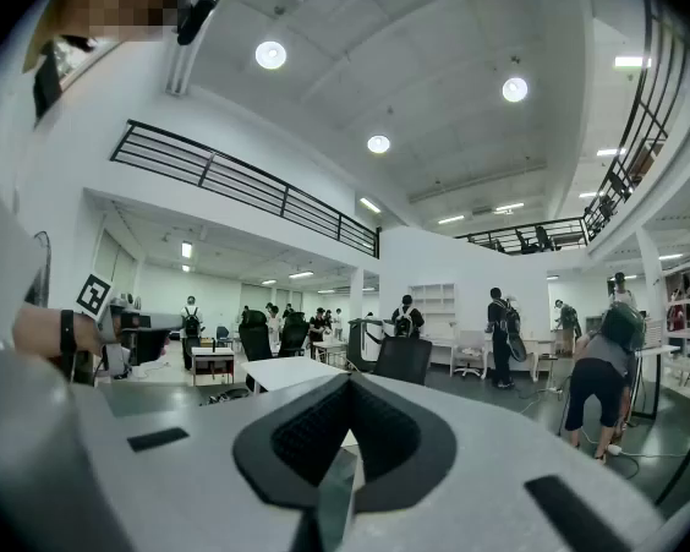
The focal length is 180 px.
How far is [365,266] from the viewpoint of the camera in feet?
16.381

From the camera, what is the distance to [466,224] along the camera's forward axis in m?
7.689

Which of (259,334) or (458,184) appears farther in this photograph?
(458,184)

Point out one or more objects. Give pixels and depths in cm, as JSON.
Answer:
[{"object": "table", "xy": [286, 370], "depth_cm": 122.2}]

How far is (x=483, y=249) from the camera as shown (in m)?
3.474

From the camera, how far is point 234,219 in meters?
2.630

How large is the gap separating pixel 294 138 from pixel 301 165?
0.671 meters

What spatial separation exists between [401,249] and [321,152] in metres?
3.364

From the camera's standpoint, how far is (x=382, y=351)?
161.2 centimetres

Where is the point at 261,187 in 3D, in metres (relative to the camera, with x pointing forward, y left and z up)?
(3.274, 1.648, 1.738)

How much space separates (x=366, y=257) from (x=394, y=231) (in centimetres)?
122.6

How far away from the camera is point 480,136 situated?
376.3 centimetres

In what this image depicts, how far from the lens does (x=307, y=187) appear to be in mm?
4231

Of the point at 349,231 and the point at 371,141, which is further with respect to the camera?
the point at 349,231

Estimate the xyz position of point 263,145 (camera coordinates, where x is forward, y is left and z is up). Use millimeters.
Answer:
(3407, 1795, 2890)

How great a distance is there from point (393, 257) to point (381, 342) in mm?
2479

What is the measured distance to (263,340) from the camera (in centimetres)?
193.7
